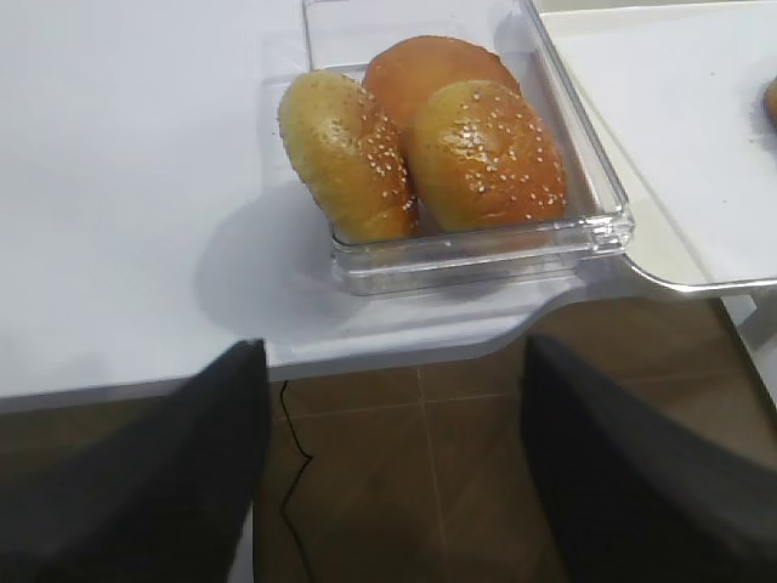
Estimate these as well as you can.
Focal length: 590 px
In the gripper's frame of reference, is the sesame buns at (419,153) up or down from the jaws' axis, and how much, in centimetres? 2.2 cm up
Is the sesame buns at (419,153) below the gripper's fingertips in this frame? no
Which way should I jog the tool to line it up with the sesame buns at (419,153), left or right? right
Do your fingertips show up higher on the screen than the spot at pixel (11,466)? yes
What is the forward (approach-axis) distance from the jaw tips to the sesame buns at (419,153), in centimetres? about 14.6 cm
